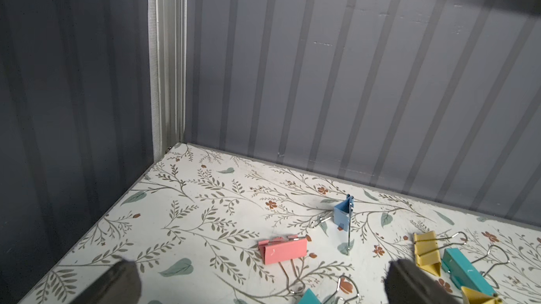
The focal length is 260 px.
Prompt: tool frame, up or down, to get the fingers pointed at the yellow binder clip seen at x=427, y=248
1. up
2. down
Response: 2. down

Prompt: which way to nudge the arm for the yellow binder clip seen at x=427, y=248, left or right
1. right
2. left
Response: 1. right

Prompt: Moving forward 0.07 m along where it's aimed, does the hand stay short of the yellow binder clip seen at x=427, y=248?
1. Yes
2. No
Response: 1. Yes

